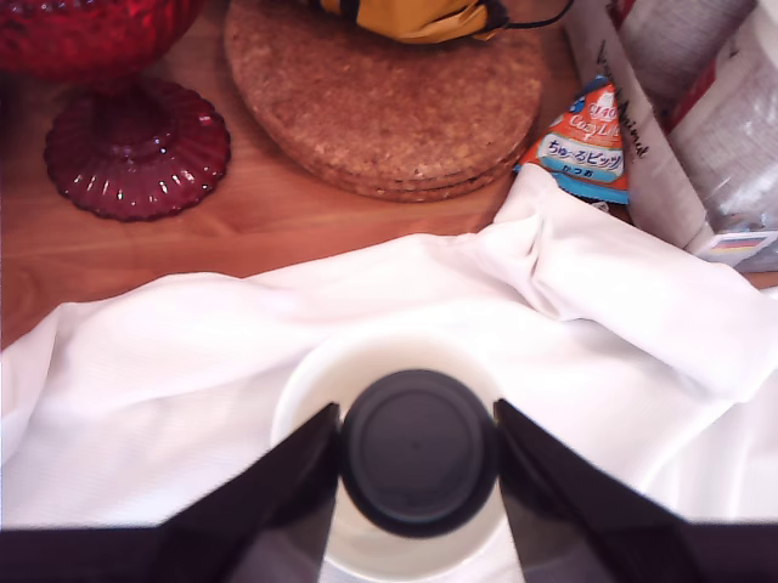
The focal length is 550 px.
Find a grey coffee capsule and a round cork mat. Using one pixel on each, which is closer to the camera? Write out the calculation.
Grey coffee capsule: at (419, 451), depth ≈ 10.9 cm
Round cork mat: at (383, 91), depth ≈ 31.2 cm
Comparison: 10.9 < 31.2
Closer to the camera: grey coffee capsule
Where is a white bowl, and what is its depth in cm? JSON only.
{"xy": [319, 384], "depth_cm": 19.1}
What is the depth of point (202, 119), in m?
0.308
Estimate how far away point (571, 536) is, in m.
0.083
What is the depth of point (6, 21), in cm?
16.5
